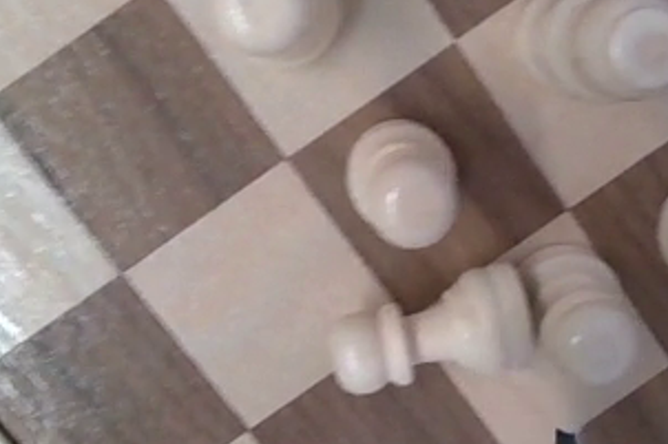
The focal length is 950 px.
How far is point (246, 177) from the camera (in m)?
0.139
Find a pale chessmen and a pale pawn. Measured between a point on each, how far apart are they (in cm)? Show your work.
Pale chessmen: at (474, 330), depth ≈ 13.1 cm
Pale pawn: at (604, 36), depth ≈ 10.0 cm
Offset in the image plane ≈ 3.8 cm
Depth offset = 13.1 - 10.0 = 3.1 cm
Distance = √(offset in the image plane² + depth offset²) = √(3.8² + 3.1²) = 4.9 cm
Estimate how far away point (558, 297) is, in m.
0.134
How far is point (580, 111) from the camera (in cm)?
14.2
